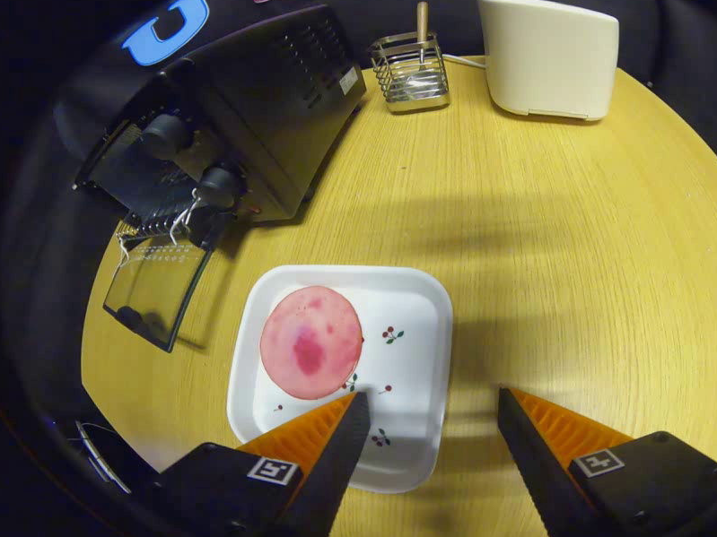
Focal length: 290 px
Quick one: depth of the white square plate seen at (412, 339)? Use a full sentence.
The camera is separated from the white square plate seen at (412, 339) by 17.2 cm.
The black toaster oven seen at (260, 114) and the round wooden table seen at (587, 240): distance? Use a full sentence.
The estimated distance from the round wooden table seen at (587, 240) to the black toaster oven seen at (260, 114) is 25.1 cm.
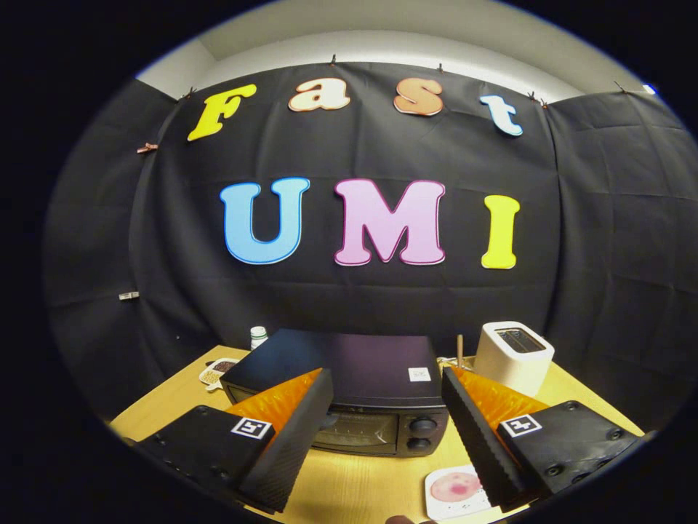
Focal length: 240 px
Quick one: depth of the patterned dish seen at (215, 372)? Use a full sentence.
The camera is separated from the patterned dish seen at (215, 372) by 51.3 cm.
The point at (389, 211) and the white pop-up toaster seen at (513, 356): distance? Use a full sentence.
The estimated distance from the white pop-up toaster seen at (513, 356) to the point at (389, 211) is 62.0 cm.
